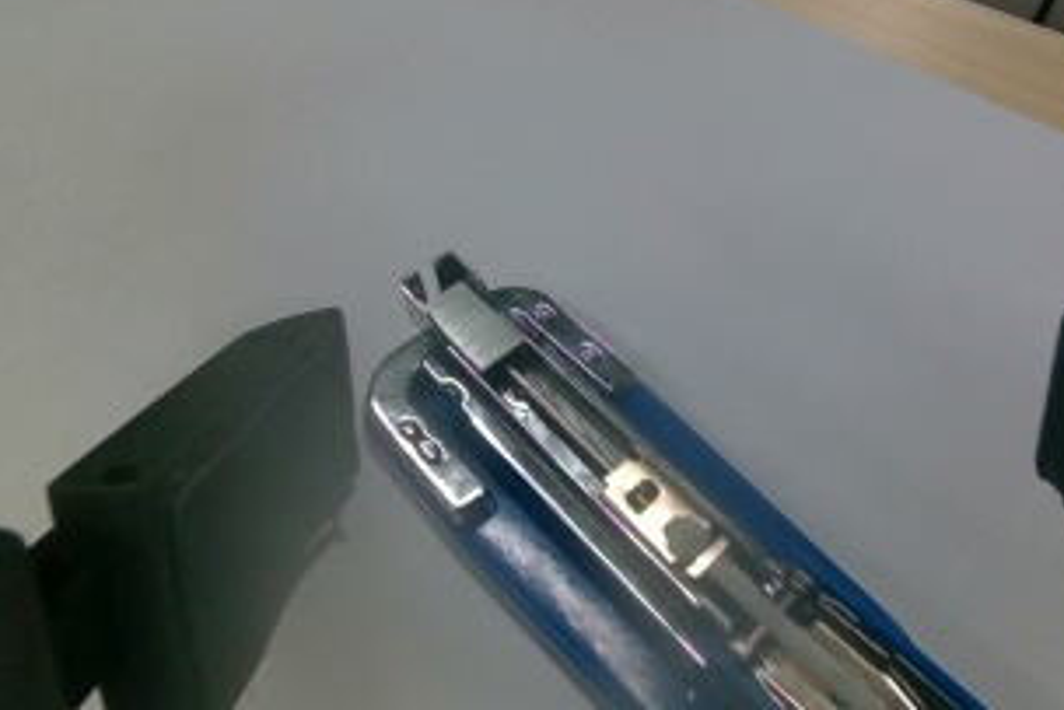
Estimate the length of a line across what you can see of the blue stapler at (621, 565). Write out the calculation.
Physical size ~ 5.3 cm
Edge pixels: (546, 645), (722, 460)
Size in pixels = sqrt((722 - 546)**2 + (645 - 460)**2) = 255 px
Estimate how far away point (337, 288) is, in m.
0.223
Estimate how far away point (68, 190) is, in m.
0.257
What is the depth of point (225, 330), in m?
0.214
